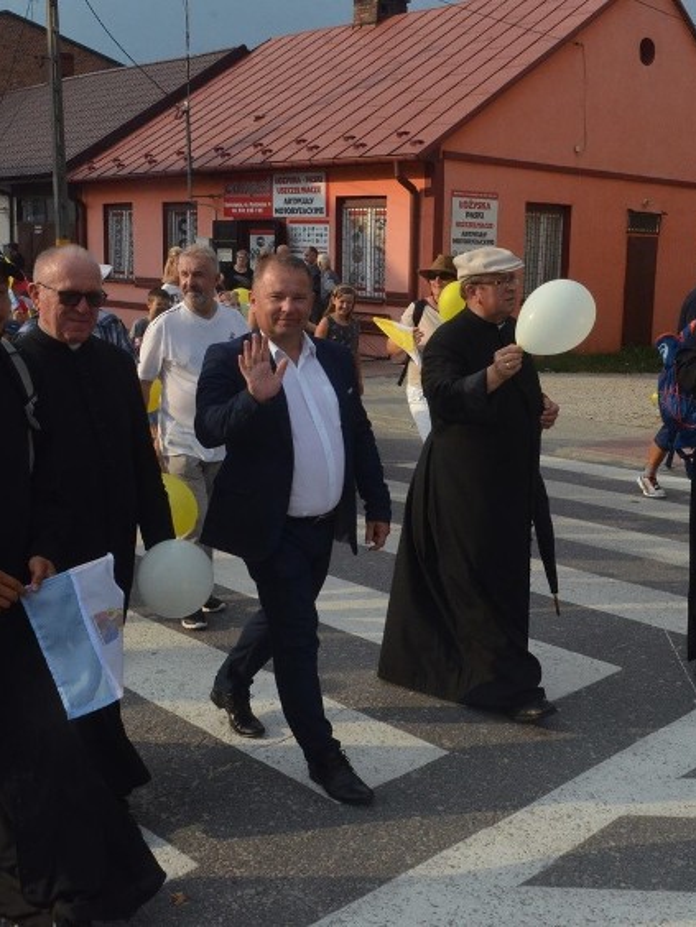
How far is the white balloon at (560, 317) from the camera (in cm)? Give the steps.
Edge pixels: (517, 318), (596, 318)
Physical span: about 30.1 cm
Span in the image = 596 - 517 = 79 px
Focal length: about 1110 px
Distance = focal length * physical span / span in the image = 1110 * 30.1 / 79 = 422.9 cm
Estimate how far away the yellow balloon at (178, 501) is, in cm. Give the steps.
Edge pixels: (172, 473), (186, 538)
Physical span: about 30.4 cm
Span in the image = sqrt((186 - 172)^2 + (538 - 473)^2) = 66 px
Distance = focal length * physical span / span in the image = 1110 * 30.4 / 66 = 511.3 cm
